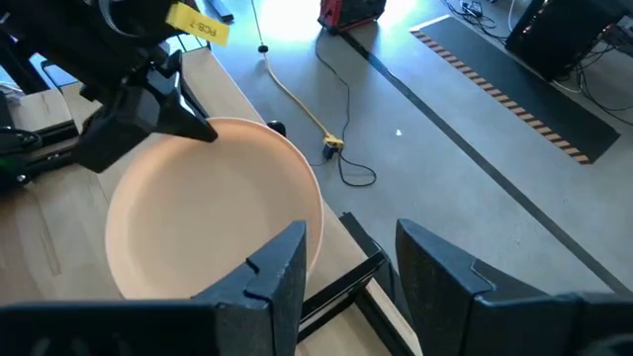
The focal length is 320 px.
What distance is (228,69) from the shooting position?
1923mm

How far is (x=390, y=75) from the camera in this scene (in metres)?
2.09

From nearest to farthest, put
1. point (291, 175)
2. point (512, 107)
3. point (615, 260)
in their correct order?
point (291, 175) → point (615, 260) → point (512, 107)

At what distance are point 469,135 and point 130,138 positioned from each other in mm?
1958

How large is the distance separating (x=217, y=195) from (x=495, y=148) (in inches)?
74.71

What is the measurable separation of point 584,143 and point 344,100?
150.9 cm

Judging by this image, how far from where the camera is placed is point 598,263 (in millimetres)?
1522

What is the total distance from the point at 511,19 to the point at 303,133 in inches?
88.00

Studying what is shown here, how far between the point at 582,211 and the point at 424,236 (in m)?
2.09

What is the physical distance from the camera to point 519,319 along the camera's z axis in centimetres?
4.9

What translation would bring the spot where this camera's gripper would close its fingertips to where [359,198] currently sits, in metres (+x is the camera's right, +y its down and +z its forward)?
(0.165, 0.076, 1.436)

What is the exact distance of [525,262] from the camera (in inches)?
58.04

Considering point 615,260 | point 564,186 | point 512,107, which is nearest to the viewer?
point 615,260

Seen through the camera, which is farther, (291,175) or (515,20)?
(515,20)

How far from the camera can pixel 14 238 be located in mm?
435

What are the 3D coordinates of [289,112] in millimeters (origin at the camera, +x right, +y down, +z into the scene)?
(-188, -369, 1793)

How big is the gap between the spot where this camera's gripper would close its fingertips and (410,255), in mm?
24

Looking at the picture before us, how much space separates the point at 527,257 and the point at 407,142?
80.4cm

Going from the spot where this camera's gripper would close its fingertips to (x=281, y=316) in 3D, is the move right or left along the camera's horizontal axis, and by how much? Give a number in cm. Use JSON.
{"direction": "left", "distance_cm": 1.9}

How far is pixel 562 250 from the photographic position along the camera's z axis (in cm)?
153.7

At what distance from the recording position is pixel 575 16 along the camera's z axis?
2.02 metres

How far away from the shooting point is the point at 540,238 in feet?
5.10

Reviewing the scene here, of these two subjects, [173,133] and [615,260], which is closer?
[173,133]

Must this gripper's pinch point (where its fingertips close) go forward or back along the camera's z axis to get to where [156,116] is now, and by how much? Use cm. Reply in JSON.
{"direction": "forward", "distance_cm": 10.4}

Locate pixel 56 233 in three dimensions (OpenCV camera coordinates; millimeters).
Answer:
(-374, 78, 446)

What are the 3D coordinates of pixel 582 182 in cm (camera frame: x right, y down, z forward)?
(146.2, 2.2, 179.5)

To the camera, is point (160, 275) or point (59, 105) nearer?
point (160, 275)
